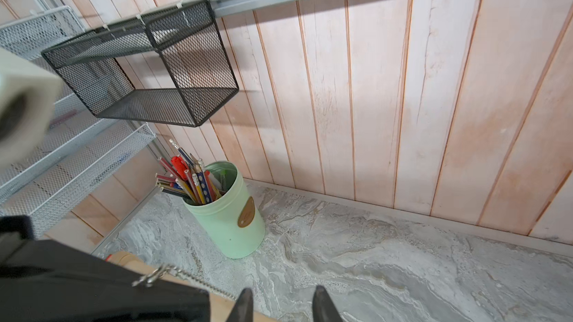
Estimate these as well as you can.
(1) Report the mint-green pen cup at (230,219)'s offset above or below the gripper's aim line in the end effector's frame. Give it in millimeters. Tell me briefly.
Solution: Shift 165 millimeters down.
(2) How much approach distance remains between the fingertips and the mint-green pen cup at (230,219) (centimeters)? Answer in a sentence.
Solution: Along the gripper's pointing direction, the mint-green pen cup at (230,219) lies ahead of the fingertips by 26.0 centimeters.
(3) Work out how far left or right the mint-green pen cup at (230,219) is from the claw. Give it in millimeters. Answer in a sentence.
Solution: I need to move sideways to line up with the mint-green pen cup at (230,219), and the move is 97 millimeters left.
